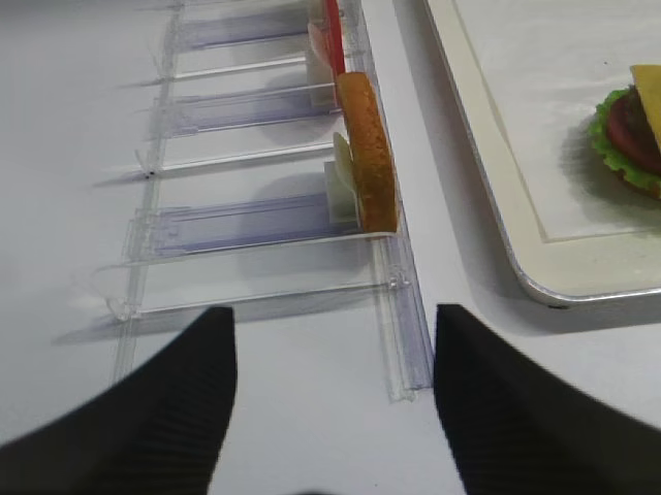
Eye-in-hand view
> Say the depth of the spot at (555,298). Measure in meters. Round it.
0.28m
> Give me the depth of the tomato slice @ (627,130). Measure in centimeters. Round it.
32cm
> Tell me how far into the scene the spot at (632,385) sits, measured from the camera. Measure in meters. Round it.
0.26m
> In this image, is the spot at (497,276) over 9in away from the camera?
Yes
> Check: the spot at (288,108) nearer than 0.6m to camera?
Yes
